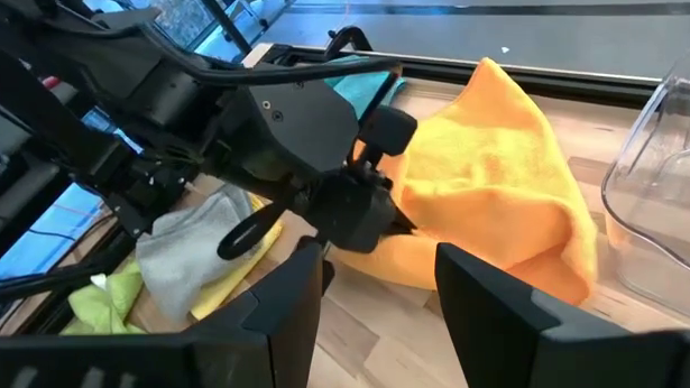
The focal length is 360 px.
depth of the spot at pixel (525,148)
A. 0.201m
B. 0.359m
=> B.
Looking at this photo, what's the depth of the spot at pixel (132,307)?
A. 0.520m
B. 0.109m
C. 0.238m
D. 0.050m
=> A.
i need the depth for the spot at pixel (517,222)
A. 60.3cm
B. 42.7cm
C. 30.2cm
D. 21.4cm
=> C.
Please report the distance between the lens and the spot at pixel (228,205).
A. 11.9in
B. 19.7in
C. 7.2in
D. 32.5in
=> B.
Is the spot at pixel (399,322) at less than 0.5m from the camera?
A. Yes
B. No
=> A.
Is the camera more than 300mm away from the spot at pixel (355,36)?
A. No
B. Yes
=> B.
